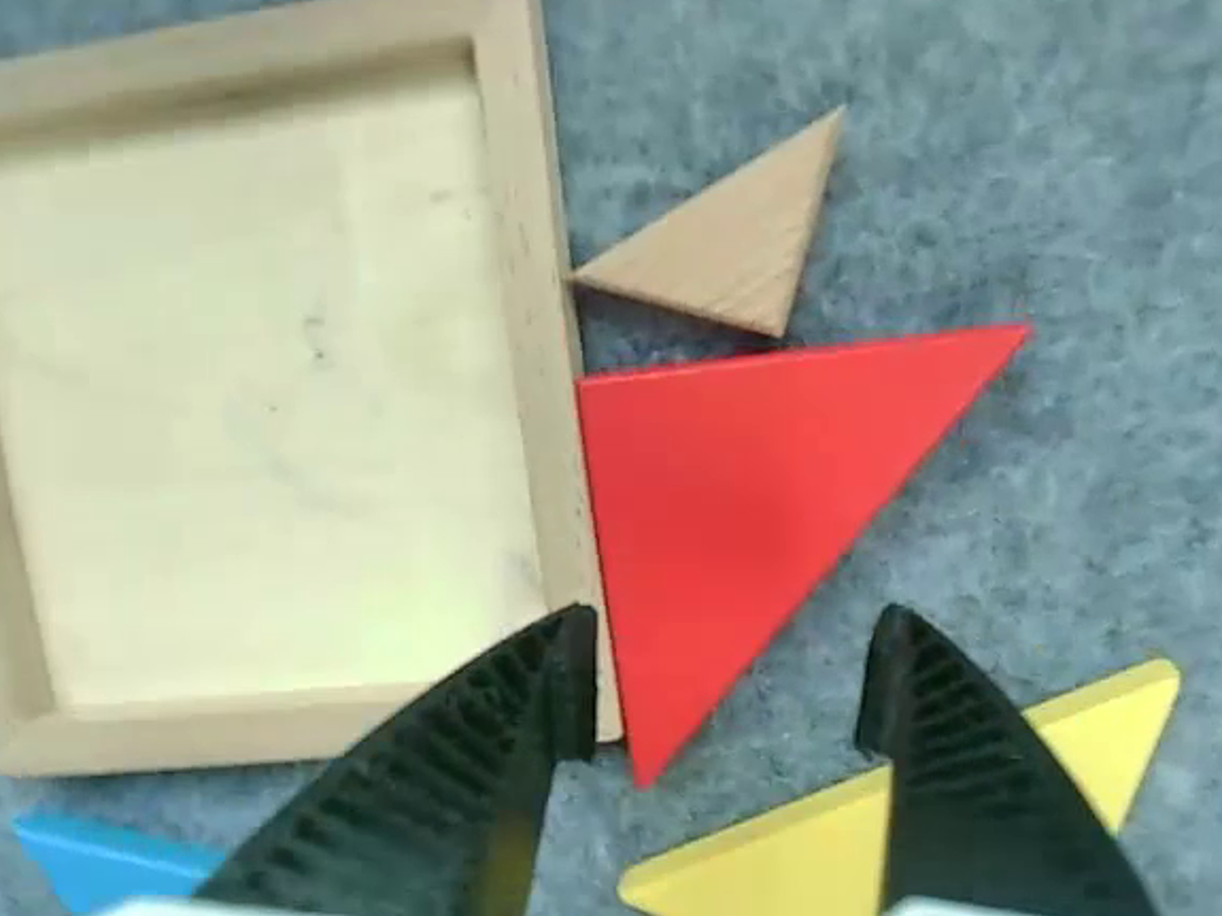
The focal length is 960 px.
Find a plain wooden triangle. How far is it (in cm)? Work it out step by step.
Position in the image: (730, 241)
Endpoints: (704, 188), (787, 321)
Size in the image = √((787 − 704)² + (321 − 188)²) = 157 px
Real size ≈ 2.3 cm
Distance = focal length × real size / size in the image = 960 × 2.3 / 157 = 14.1 cm
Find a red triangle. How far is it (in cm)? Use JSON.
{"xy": [751, 464], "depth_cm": 14.3}
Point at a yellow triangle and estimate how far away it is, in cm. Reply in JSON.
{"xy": [793, 878], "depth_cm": 15.2}
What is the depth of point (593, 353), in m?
0.15
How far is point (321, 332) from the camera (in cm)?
16.0
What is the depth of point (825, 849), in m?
0.15
